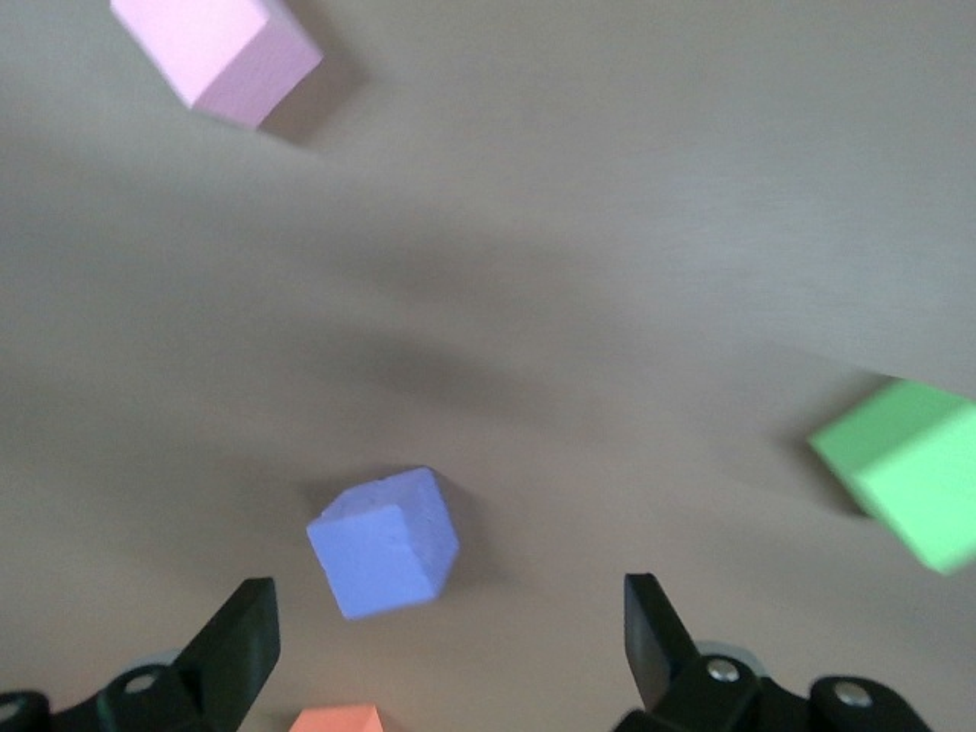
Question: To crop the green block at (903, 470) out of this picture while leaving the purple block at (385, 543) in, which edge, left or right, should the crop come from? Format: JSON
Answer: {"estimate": "right"}

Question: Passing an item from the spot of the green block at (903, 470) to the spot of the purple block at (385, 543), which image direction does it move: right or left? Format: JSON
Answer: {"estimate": "left"}

